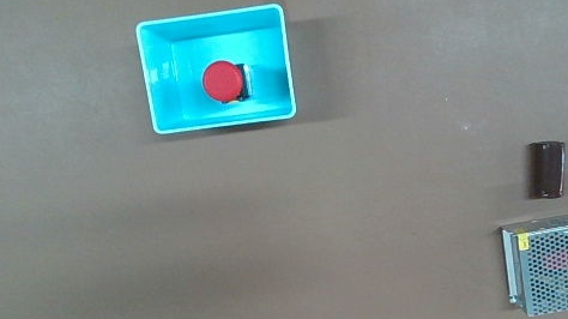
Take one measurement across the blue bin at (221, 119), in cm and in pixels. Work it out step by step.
Real size ≈ 15.2 cm
Edges: (145, 80), (288, 60)
Size in pixels = sqrt((288 - 145)^2 + (80 - 60)^2) = 144 px
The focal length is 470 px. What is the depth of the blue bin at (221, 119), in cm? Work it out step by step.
Depth = focal length * real size / size in pixels = 470 * 15.2 / 144 = 49.6 cm
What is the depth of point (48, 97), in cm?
52.5
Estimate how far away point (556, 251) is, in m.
0.507
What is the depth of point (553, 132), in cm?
52.0
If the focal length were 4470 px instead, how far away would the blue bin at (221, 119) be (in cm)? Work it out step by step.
Depth = focal length * real size / size in pixels = 4470 * 15.2 / 144 = 471.8 cm
